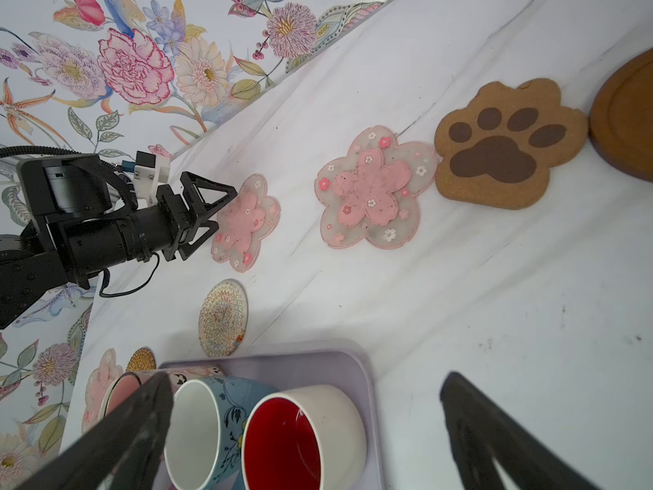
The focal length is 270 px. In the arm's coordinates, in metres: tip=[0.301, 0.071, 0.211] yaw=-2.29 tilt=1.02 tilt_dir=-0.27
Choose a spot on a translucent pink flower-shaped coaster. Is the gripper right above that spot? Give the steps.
Translucent pink flower-shaped coaster: pixel (369, 186)
Spot straight below the gripper: (427, 367)
Error right in the picture ≈ -0.032 m
Error up in the picture ≈ 0.187 m
Picture right, in the arm's axes = (cos(yaw), sin(yaw)) = (cos(-2.29), sin(-2.29)) = (-0.659, -0.752)
Picture up, in the arm's axes = (-sin(yaw), cos(yaw)) = (0.752, -0.659)
Move = error right × picture right + error up × picture up = -0.032 × (-0.659, -0.752) + 0.187 × (0.752, -0.659) = (0.162, -0.099) m
Goal = tip + move = (0.301, 0.071) + (0.162, -0.099) = (0.463, -0.028) m
Distance to move = √(0.162² + (-0.099)²) = 0.190 m
Lined up (within 0.02 m)? 0.190 ≥ 0.02, so no
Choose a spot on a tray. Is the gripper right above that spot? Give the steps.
Tray: pixel (334, 366)
Spot straight below the gripper: (427, 367)
Error right in the picture ≈ -0.091 m
Error up in the picture ≈ 0.000 m
Picture right, in the arm's axes = (cos(yaw), sin(yaw)) = (cos(-2.29), sin(-2.29)) = (-0.659, -0.752)
Picture up, in the arm's axes = (-sin(yaw), cos(yaw)) = (0.752, -0.659)
Move = error right × picture right + error up × picture up = -0.091 × (-0.659, -0.752) + 0.000 × (0.752, -0.659) = (0.060, 0.068) m
Goal = tip + move = (0.301, 0.071) + (0.060, 0.068) = (0.361, 0.139) m
Distance to move = √(0.060² + 0.068²) = 0.091 m
Lined up (within 0.02 m)? 0.091 ≥ 0.02, so no
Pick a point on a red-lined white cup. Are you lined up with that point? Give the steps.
Red-lined white cup: pixel (304, 434)
Spot straight below the gripper: (427, 367)
Error right in the picture ≈ -0.127 m
Error up in the picture ≈ -0.059 m
Picture right, in the arm's axes = (cos(yaw), sin(yaw)) = (cos(-2.29), sin(-2.29)) = (-0.659, -0.752)
Picture up, in the arm's axes = (-sin(yaw), cos(yaw)) = (0.752, -0.659)
Move = error right × picture right + error up × picture up = -0.127 × (-0.659, -0.752) + (-0.059) × (0.752, -0.659) = (0.039, 0.134) m
Goal = tip + move = (0.301, 0.071) + (0.039, 0.134) = (0.340, 0.205) m
Distance to move = √(0.039² + 0.134²) = 0.140 m
Lined up (within 0.02 m)? 0.140 ≥ 0.02, so no
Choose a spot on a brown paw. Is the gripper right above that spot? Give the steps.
Brown paw: pixel (514, 135)
Spot straight below the gripper: (427, 367)
Error right in the picture ≈ 0.111 m
Error up in the picture ≈ 0.185 m
Picture right, in the arm's axes = (cos(yaw), sin(yaw)) = (cos(-2.29), sin(-2.29)) = (-0.659, -0.752)
Picture up, in the arm's axes = (-sin(yaw), cos(yaw)) = (0.752, -0.659)
Move = error right × picture right + error up × picture up = 0.111 × (-0.659, -0.752) + 0.185 × (0.752, -0.659) = (0.066, -0.205) m
Goal = tip + move = (0.301, 0.071) + (0.066, -0.205) = (0.367, -0.134) m
Distance to move = √(0.066² + (-0.205)²) = 0.215 m
Lined up (within 0.02 m)? 0.215 ≥ 0.02, so no
